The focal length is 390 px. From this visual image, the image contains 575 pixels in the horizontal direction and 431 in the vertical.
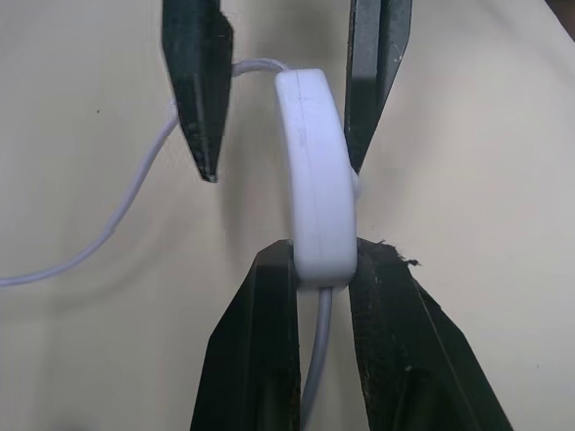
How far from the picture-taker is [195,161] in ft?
0.37

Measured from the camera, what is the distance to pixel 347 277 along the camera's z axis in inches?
3.05

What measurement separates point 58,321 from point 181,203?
0.257ft

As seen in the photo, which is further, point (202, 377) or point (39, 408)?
point (39, 408)

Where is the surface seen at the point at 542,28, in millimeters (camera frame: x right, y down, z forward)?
(126, -92, 188)

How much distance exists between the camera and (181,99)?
106 mm

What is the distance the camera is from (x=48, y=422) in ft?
0.51

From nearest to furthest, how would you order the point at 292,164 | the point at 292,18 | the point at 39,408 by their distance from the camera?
1. the point at 292,164
2. the point at 39,408
3. the point at 292,18

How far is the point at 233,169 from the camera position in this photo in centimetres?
19.2

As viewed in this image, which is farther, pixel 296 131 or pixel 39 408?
pixel 39 408

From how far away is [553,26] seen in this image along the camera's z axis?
0.613 ft

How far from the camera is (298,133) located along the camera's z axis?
0.281ft

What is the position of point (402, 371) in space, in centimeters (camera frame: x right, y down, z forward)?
(1.8, 2.5, 6.1)

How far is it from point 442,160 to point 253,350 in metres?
0.13

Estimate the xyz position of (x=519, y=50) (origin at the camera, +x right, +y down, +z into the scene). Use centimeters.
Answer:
(11.3, -8.0, 18.5)

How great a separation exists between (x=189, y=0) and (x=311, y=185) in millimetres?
64

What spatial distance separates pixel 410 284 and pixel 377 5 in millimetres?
74

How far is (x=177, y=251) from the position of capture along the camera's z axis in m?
0.18

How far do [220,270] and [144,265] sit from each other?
0.126 ft

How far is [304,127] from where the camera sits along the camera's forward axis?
3.38 inches

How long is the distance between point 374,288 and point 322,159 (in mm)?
29

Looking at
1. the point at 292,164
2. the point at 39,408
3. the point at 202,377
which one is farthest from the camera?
the point at 39,408
